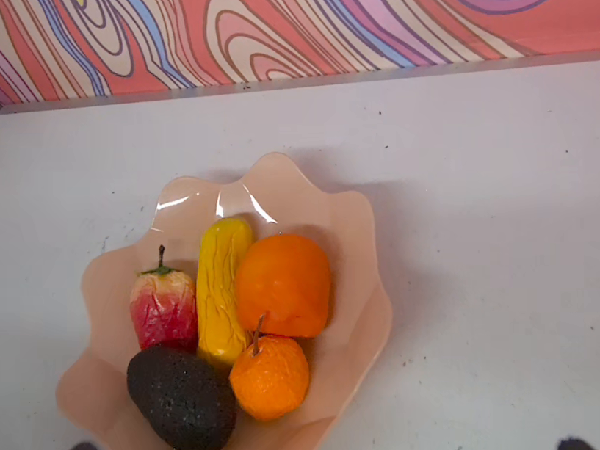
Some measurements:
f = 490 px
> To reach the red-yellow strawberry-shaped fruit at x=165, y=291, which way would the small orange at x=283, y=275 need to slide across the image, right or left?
Left
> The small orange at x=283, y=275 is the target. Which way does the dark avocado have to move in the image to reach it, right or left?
Right
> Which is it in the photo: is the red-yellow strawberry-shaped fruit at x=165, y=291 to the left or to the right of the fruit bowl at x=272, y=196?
Left
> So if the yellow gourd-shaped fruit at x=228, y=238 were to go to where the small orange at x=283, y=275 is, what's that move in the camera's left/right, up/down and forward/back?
Right 4.9 cm, down 1.8 cm, back 6.0 cm
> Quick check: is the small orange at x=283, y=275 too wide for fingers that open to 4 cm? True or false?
True
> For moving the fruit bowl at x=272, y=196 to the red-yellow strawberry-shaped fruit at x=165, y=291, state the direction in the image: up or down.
Down
